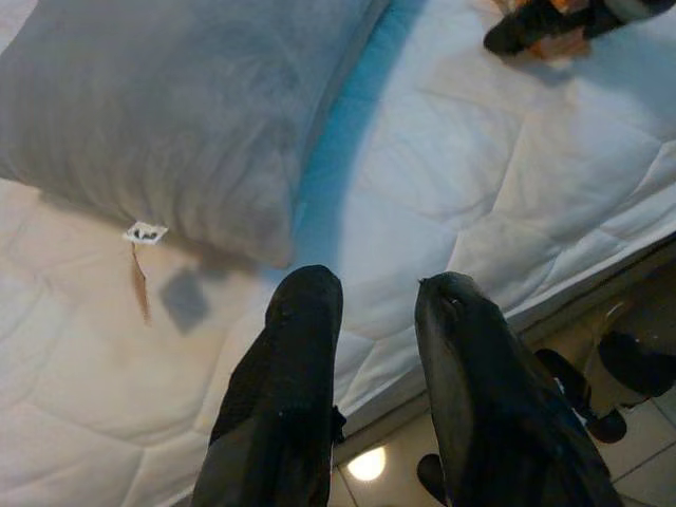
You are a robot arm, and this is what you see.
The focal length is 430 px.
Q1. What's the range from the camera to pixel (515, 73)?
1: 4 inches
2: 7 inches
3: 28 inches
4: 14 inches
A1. 4: 14 inches

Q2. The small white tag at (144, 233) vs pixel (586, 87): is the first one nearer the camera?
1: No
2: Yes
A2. 2: Yes

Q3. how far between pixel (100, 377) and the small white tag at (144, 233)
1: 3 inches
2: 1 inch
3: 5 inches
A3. 3: 5 inches

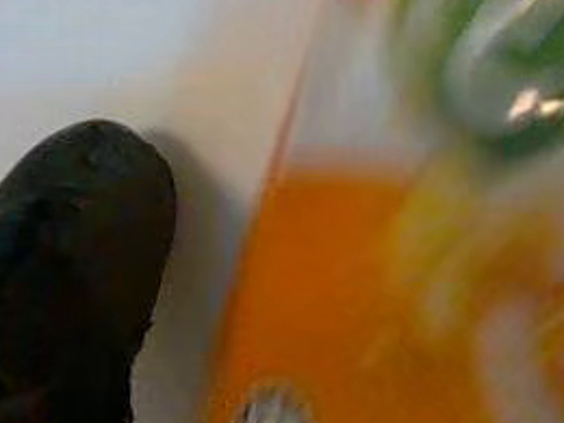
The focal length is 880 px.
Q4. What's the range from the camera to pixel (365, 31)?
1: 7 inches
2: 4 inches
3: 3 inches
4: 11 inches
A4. 3: 3 inches

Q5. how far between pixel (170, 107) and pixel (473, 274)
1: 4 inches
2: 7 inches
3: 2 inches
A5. 3: 2 inches

